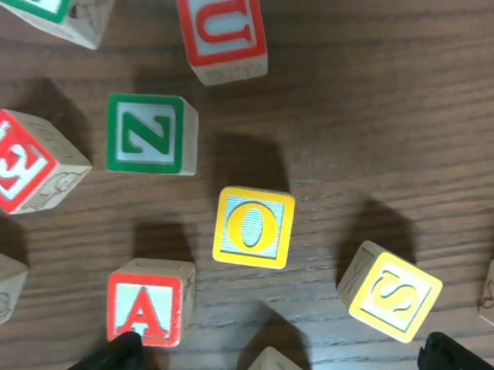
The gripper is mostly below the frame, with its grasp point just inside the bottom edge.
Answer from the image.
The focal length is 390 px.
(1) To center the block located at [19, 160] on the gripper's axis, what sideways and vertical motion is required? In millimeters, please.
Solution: left: 98 mm, up: 26 mm
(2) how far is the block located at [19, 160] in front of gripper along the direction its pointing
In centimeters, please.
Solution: 7.2 cm
